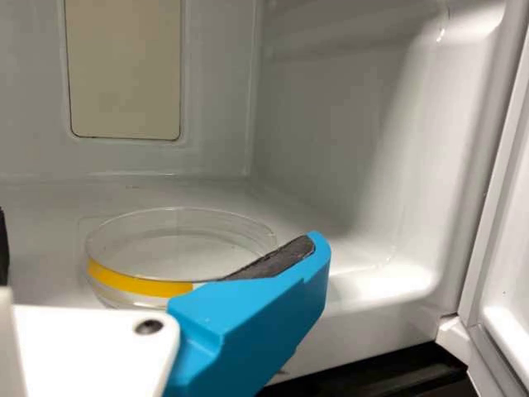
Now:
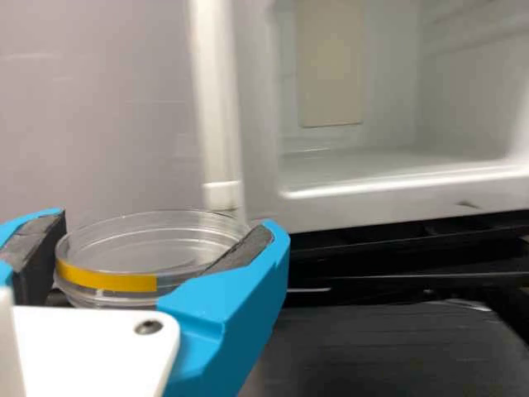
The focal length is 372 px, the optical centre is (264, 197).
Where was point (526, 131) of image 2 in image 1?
[387, 208]
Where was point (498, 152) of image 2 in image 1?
[346, 227]
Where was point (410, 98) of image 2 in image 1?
[248, 114]
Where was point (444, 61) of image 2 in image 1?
[289, 70]
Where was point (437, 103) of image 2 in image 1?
[278, 129]
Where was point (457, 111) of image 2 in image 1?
[300, 147]
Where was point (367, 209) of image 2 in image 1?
out of view
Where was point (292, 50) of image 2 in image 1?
[61, 11]
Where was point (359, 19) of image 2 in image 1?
out of view
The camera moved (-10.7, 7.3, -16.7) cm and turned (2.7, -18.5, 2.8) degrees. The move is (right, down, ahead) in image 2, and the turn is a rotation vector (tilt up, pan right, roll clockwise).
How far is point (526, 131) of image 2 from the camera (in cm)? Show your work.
Same point in image 1: (387, 208)
Lens distortion: small
Without the rotation = (387, 208) rotated by (-2.7, 18.5, -2.8) degrees = (544, 219)
Disparity in y = 219 - 131 = 88 px
Pixels from centre = 219 - 197 = 22 px
Depth = (focal length · move down - pixels from centre · move ahead) / disparity = (372 · 7.3 - 22 · (-16.7)) / 88 = (2715.6 - (-367.4)) / 88 = 3083 / 88 = 35.0 cm
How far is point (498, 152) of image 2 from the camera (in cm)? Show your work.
Same point in image 1: (346, 227)
Lens distortion: small
Without the rotation = (346, 227) rotated by (-2.7, 18.5, -2.8) degrees = (490, 242)
Disparity in y = 242 - 152 = 90 px
Pixels from centre = 242 - 197 = 45 px
Depth = (focal length · move down - pixels from centre · move ahead) / disparity = (372 · 7.3 - 45 · (-16.7)) / 90 = (2715.6 - (-751.5)) / 90 = 3467.1 / 90 = 38.5 cm
